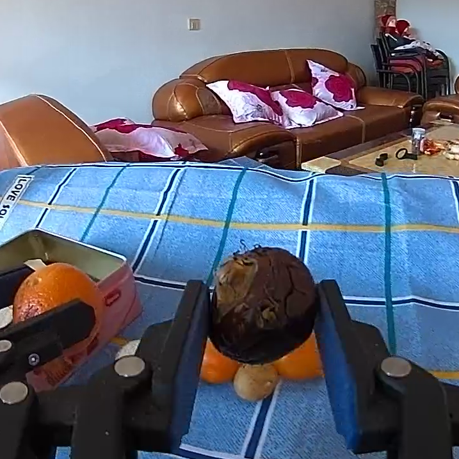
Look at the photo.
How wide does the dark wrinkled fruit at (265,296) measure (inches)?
1.2in
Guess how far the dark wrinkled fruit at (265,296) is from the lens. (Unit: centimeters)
10.5cm
